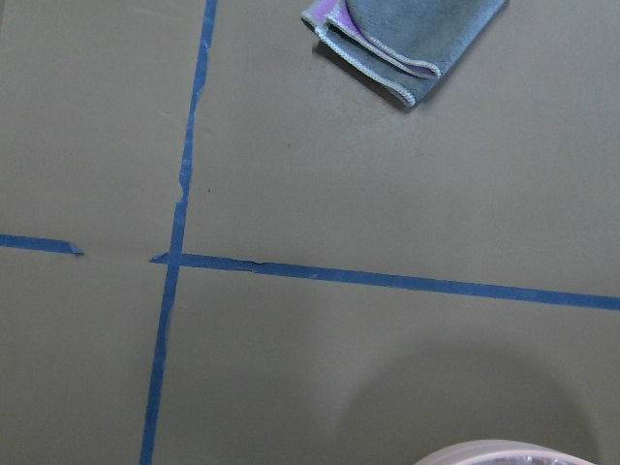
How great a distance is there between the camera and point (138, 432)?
34.5 centimetres

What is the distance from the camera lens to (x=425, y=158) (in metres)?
0.362

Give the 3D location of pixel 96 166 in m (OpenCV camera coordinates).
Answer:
(-0.176, -0.053, 0.366)

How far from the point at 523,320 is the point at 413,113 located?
185mm

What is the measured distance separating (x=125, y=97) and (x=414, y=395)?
0.334 metres

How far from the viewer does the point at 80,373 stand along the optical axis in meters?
0.350

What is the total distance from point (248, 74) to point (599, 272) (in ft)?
1.059

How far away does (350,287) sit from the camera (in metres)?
0.353

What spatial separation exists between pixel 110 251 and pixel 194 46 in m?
0.183

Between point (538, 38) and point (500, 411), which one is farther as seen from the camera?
point (538, 38)

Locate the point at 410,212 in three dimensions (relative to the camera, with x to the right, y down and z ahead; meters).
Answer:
(0.079, -0.015, 0.358)

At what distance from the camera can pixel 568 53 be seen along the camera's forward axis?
36.7cm

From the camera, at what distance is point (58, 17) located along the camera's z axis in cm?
38.0

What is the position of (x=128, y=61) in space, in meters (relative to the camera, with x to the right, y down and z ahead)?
(-0.153, -0.142, 0.374)

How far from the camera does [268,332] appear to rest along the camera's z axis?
35.1 cm

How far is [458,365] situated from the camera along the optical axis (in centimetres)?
34.6

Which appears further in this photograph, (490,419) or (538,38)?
(538,38)

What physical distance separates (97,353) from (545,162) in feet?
1.271

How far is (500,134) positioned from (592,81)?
88mm

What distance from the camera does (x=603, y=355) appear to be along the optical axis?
1.130 ft
